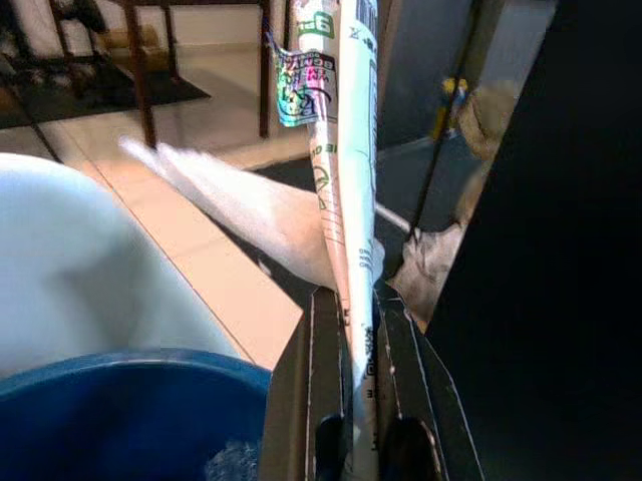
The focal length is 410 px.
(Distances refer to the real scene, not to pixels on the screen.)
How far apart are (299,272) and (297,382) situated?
0.134 feet

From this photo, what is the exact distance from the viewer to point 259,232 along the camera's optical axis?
11.5 cm

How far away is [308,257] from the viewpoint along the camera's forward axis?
4.24 inches

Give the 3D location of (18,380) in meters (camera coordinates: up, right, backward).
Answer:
(-0.082, -0.176, -0.233)

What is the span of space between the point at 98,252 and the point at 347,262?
0.284 meters

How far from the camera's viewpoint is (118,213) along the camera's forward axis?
1.040 ft

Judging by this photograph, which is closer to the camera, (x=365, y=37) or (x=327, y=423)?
(x=327, y=423)

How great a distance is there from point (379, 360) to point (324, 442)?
19mm

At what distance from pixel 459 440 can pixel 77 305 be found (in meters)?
0.321

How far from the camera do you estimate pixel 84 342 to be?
0.313 m

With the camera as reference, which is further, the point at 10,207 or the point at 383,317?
the point at 10,207

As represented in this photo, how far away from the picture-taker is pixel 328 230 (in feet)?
0.308

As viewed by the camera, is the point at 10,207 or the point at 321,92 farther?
the point at 10,207

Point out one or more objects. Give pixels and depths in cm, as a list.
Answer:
- long thin wrapper (346,200): 9.1 cm

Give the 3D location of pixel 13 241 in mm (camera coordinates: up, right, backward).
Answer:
(-2, -214, -279)

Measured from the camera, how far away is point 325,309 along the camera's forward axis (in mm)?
88

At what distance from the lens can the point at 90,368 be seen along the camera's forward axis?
241 millimetres

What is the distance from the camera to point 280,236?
11.3 cm
